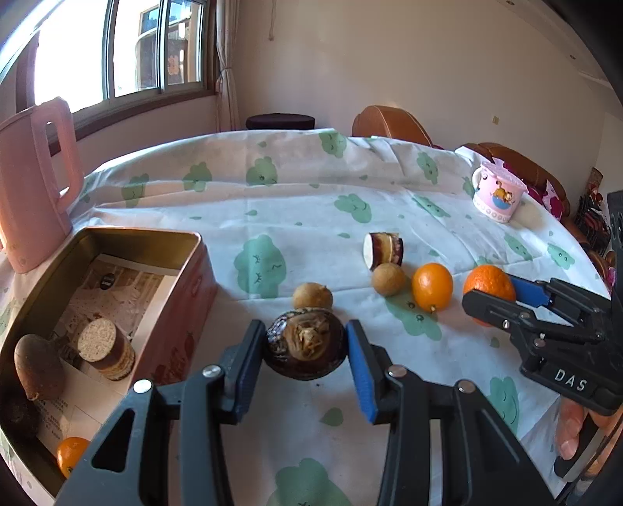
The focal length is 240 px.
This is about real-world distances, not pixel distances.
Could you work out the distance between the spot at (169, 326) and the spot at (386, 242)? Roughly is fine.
I get 17 cm.
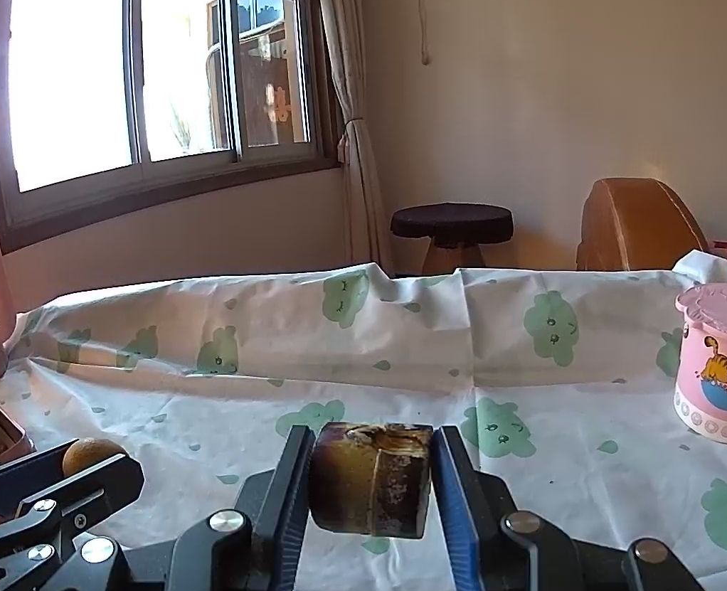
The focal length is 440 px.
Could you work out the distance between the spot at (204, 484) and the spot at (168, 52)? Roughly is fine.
I get 175 cm.
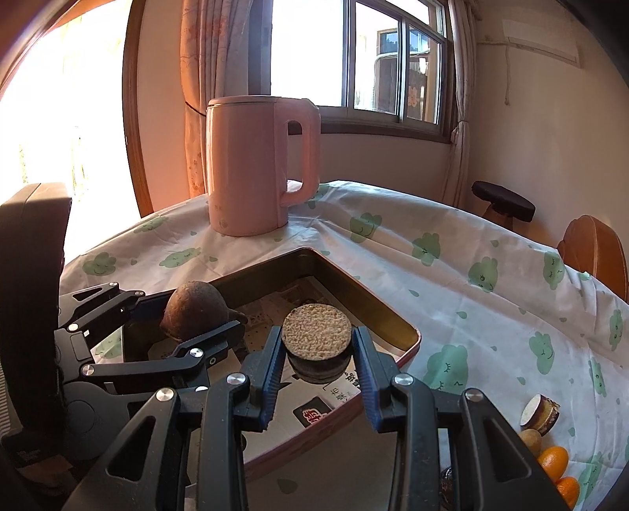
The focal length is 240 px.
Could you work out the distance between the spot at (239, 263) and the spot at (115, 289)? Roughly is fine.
I get 17 cm.
